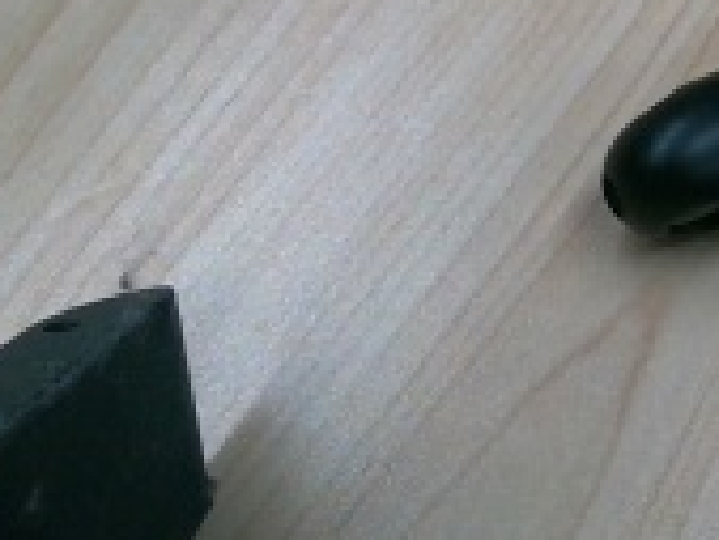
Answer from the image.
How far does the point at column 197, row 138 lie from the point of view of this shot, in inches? 4.8
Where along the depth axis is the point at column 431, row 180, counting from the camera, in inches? 4.4
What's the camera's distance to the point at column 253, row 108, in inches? 4.8
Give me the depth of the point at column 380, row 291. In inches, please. 4.2
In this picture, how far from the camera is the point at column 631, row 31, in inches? 4.6
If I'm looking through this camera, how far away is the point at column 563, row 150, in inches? 4.3
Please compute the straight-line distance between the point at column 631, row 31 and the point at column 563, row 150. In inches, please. 0.8
